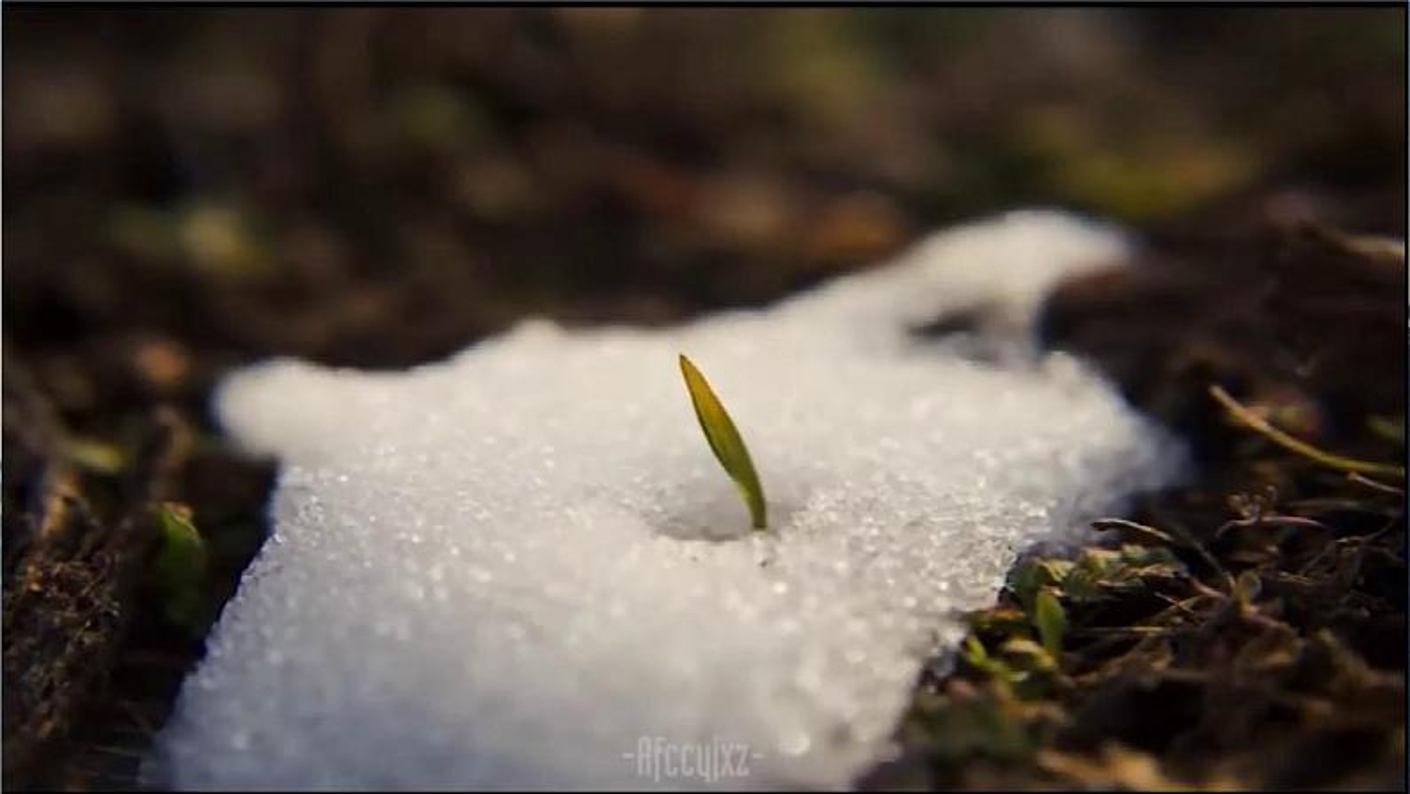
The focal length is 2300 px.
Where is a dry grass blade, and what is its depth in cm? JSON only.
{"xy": [1300, 444], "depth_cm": 28.3}
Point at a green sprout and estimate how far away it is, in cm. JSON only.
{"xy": [725, 441], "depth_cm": 26.2}
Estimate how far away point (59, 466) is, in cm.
30.1
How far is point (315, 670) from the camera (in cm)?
24.0
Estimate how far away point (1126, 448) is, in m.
0.290
